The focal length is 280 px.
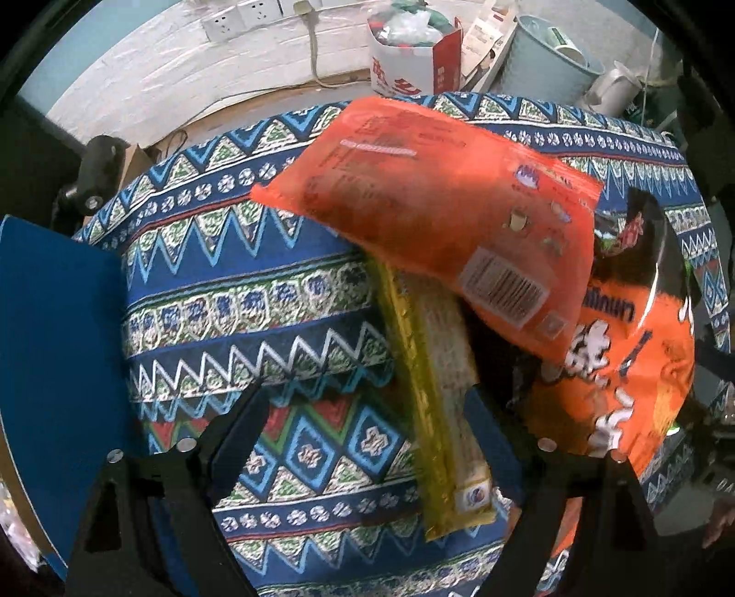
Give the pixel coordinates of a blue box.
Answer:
(59, 367)

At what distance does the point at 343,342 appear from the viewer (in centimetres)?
14.8

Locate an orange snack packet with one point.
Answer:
(441,216)

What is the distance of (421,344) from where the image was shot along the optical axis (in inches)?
4.62

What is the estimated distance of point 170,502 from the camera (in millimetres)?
44

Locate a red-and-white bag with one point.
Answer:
[413,51]

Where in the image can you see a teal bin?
(551, 54)

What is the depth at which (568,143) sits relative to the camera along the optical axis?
0.14m

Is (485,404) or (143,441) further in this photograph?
(143,441)

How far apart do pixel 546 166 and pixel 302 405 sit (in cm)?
16.9

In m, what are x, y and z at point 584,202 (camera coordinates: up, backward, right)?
(0.048, -0.091, 0.098)

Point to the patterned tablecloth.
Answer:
(240, 293)

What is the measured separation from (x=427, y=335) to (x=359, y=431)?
0.221 feet

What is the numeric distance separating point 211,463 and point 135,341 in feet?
0.42

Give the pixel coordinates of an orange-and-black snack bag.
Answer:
(634, 339)

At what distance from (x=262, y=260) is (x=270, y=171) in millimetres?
55

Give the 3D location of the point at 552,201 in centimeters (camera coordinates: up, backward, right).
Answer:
(4.3, -8.9, 7.5)

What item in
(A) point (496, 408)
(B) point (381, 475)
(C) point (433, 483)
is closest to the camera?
(A) point (496, 408)

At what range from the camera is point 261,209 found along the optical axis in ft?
0.49

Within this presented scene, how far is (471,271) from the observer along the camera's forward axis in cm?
9.5

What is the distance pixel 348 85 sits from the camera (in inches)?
22.87

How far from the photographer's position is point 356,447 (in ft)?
0.46

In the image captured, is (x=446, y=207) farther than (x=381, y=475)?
No
